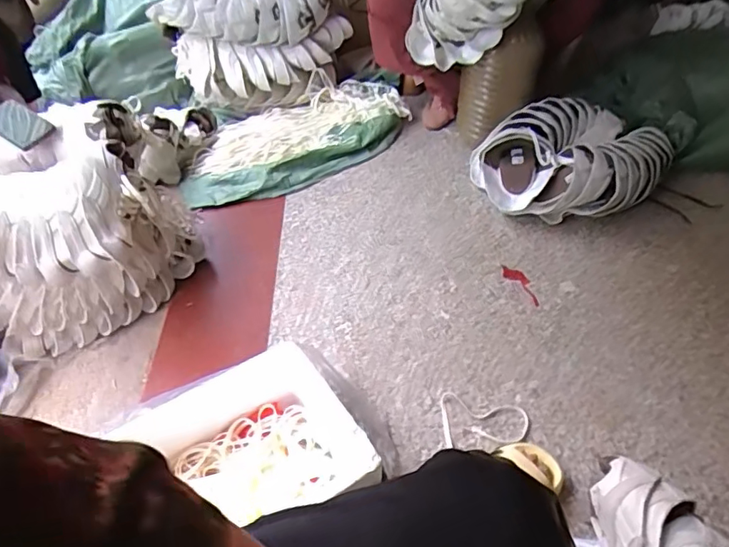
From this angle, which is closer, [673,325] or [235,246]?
[673,325]

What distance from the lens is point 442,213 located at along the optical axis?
52.29 inches

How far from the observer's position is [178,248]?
3.952ft

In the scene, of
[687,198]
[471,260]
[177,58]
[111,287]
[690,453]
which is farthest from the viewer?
[177,58]

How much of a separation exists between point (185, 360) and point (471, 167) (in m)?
0.82

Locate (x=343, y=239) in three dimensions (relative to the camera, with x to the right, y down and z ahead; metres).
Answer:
(-0.050, -0.079, 1.264)

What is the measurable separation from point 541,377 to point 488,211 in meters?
0.46

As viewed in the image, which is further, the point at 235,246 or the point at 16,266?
the point at 235,246

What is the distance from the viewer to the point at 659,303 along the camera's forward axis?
111.6 centimetres

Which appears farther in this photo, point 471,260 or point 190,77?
point 190,77

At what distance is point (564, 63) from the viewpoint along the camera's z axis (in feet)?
4.54

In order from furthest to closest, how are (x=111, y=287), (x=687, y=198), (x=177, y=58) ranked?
1. (x=177, y=58)
2. (x=687, y=198)
3. (x=111, y=287)

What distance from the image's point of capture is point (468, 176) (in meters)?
1.39

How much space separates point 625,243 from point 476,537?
3.272 feet

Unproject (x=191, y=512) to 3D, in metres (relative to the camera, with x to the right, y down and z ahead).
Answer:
(-0.089, 0.123, 0.280)

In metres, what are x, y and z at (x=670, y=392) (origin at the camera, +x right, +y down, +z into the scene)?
(0.549, 0.213, 0.974)

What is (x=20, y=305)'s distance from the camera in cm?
104.0

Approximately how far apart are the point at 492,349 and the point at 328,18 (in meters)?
0.98

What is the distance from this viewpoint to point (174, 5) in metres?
1.43

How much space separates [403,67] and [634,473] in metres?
1.20

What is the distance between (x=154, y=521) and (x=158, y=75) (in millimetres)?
1653

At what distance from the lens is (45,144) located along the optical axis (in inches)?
41.72

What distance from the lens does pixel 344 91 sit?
1515 mm
